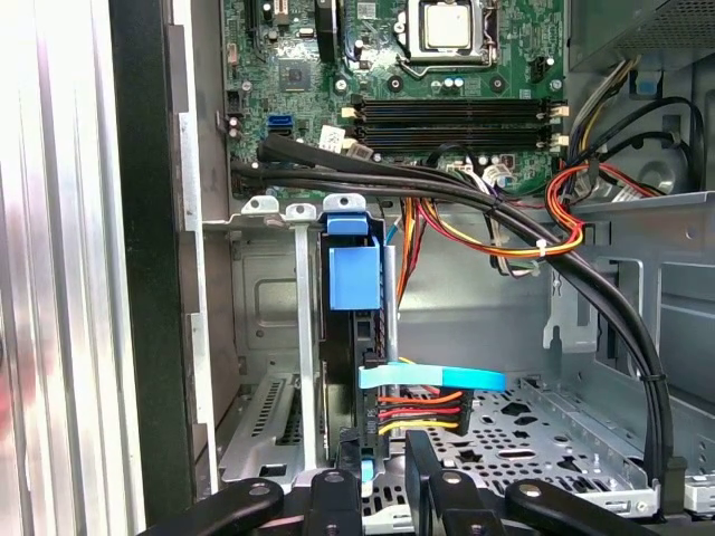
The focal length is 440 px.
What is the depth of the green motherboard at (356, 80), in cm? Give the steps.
True span ≈ 24.3 cm
Endpoints: (226, 80), (561, 80)
Span in the image = 561 − 226 = 335 px
Distance = focal length × true span / span in the image = 440 × 24.3 / 335 = 31.9 cm
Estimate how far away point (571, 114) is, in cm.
33.3
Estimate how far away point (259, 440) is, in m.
0.229
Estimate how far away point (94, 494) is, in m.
0.347
